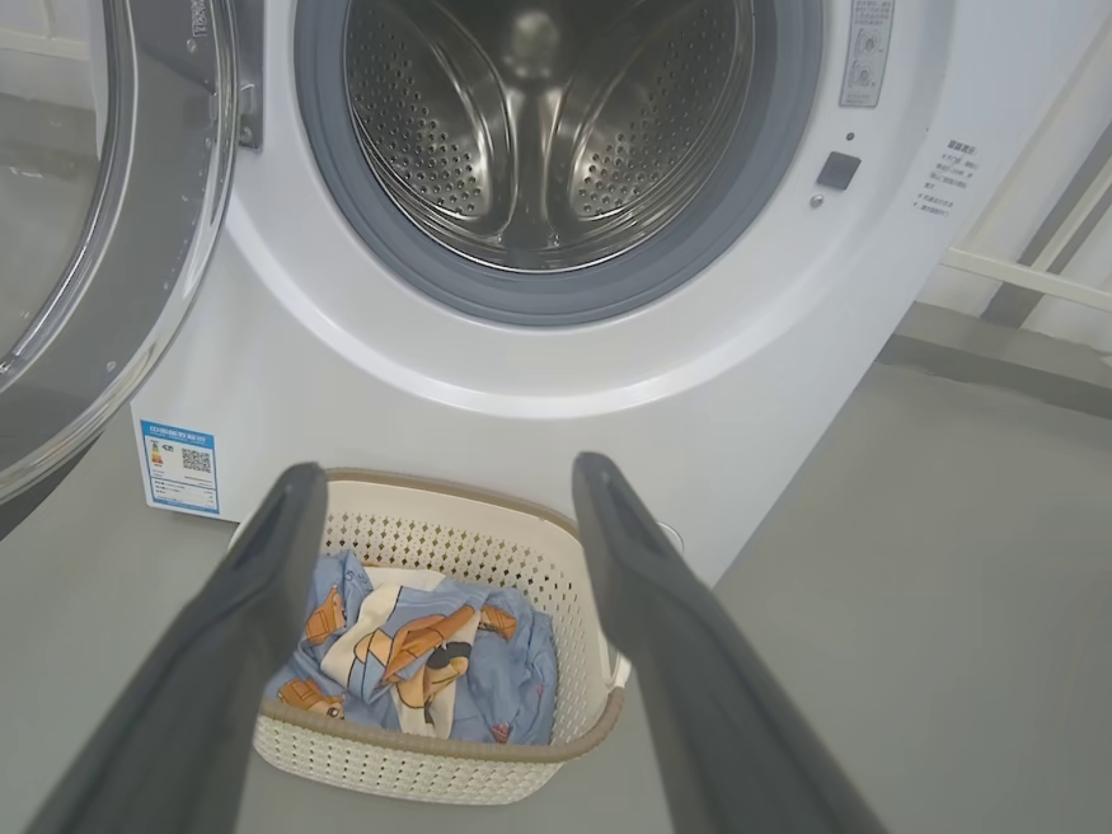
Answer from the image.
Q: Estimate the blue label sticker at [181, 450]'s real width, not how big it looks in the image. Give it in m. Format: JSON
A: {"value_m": 0.064}
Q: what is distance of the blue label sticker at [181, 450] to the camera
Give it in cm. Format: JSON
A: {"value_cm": 55.1}
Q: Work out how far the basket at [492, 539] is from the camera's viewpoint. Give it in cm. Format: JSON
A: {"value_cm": 56.4}
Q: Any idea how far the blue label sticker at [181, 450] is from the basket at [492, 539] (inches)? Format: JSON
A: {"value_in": 11.2}
